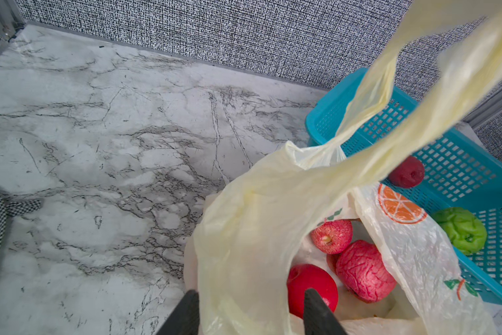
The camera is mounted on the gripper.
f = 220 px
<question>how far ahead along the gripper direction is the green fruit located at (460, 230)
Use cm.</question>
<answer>21.9 cm</answer>
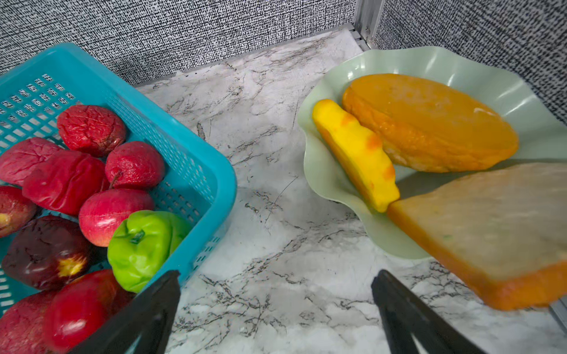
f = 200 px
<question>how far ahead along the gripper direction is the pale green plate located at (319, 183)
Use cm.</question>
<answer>10.6 cm</answer>
